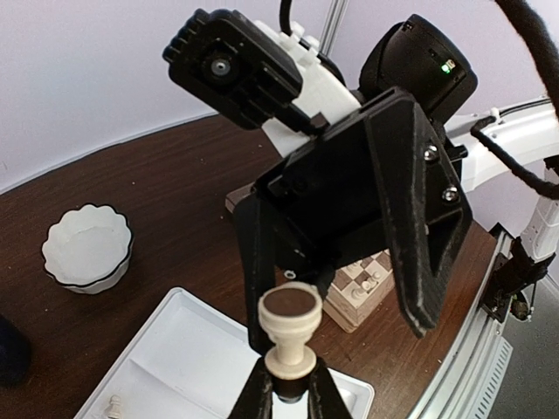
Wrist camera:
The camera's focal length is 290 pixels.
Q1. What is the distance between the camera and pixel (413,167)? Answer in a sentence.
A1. The camera depth at pixel (413,167) is 3.5 inches.

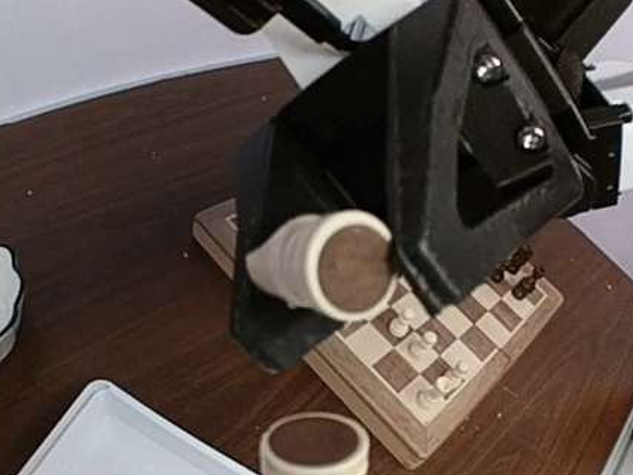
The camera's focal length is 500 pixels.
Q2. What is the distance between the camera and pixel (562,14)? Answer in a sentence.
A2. The camera depth at pixel (562,14) is 6.9 inches.

